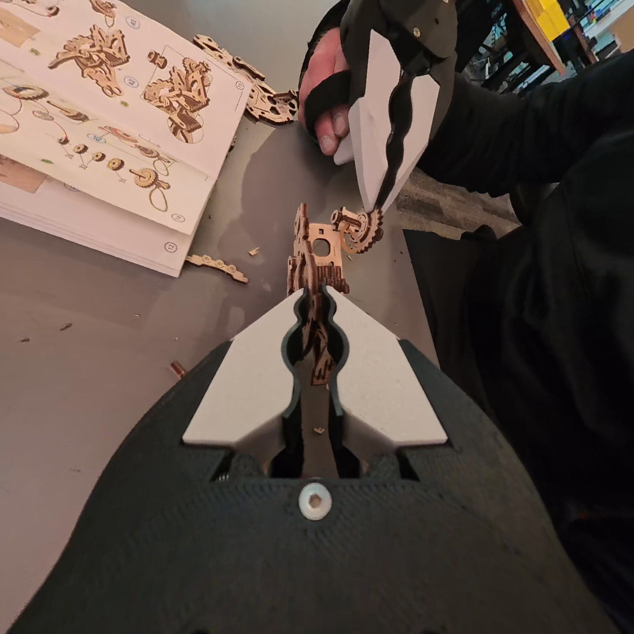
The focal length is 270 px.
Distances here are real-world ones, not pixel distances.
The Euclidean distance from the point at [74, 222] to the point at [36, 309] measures 0.05 m.
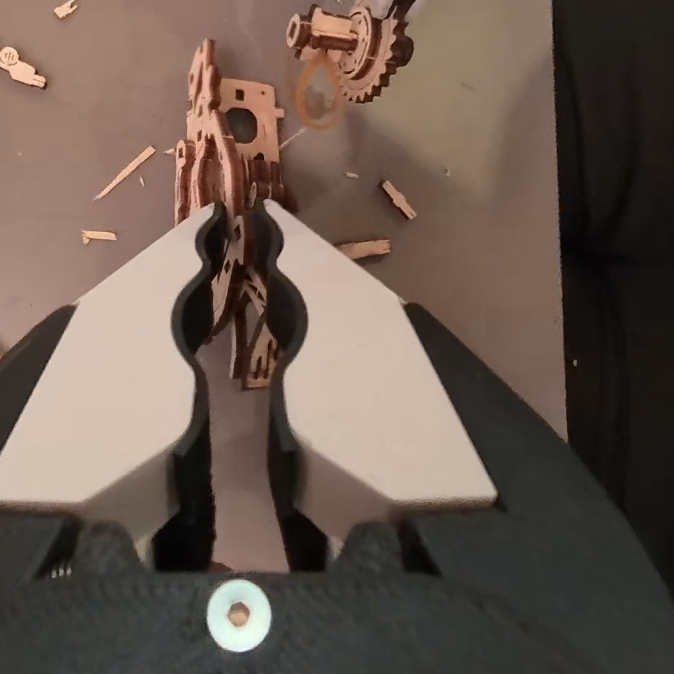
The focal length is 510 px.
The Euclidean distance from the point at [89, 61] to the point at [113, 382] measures 0.13 m.
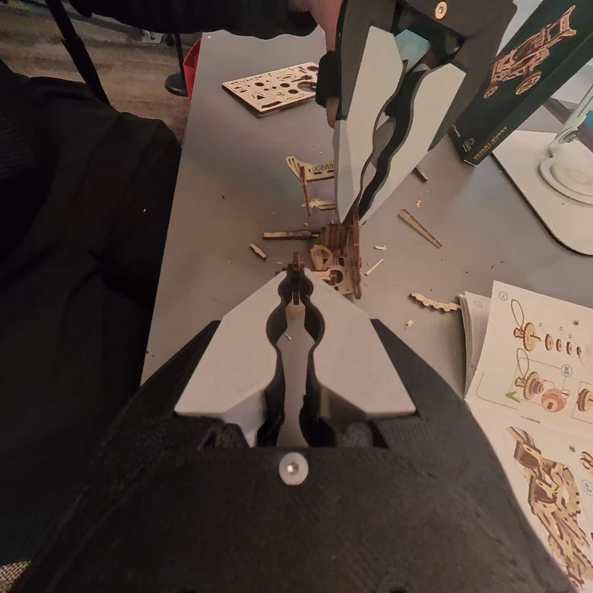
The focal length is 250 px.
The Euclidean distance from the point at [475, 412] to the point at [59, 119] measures 0.45 m.
